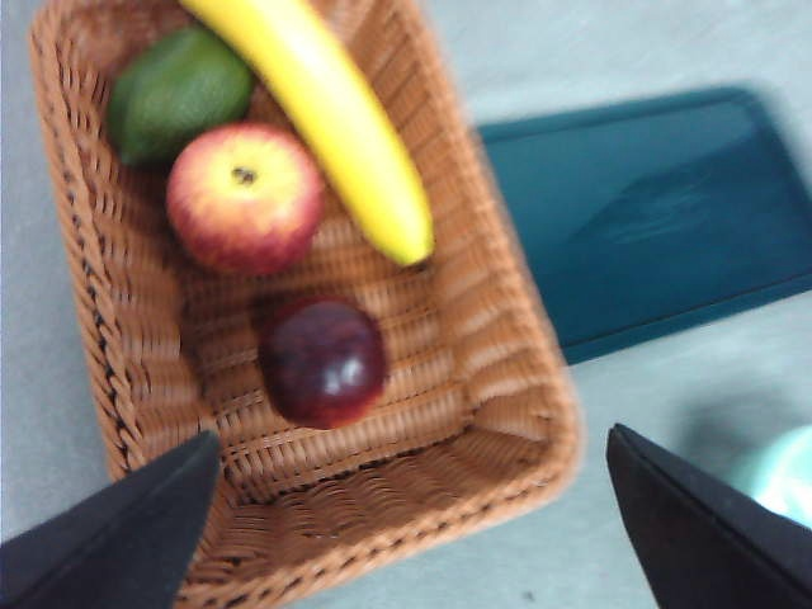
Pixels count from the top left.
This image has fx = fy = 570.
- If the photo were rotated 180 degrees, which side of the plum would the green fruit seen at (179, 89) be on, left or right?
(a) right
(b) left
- a
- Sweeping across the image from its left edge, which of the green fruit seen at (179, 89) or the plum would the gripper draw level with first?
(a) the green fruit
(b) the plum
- a
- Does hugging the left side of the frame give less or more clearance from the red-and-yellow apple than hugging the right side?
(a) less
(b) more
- a
